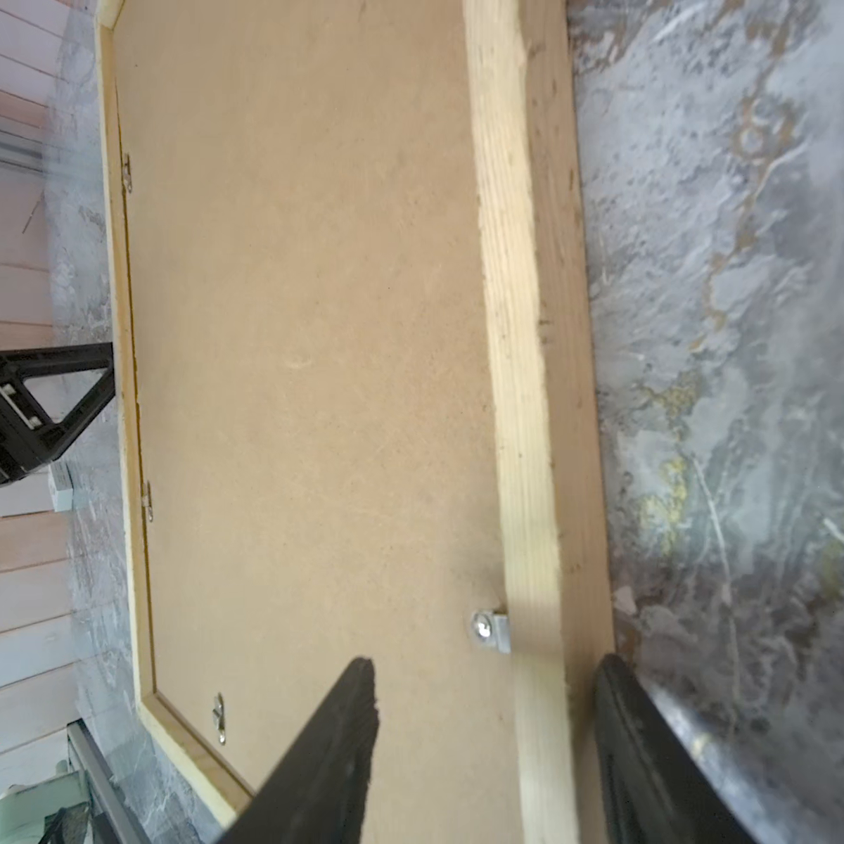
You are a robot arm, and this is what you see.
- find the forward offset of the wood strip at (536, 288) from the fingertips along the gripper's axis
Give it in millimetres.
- 32 millimetres
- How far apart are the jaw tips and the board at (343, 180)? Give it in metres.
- 0.134 metres
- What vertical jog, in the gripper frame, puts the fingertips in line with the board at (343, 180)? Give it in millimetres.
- 82 millimetres up
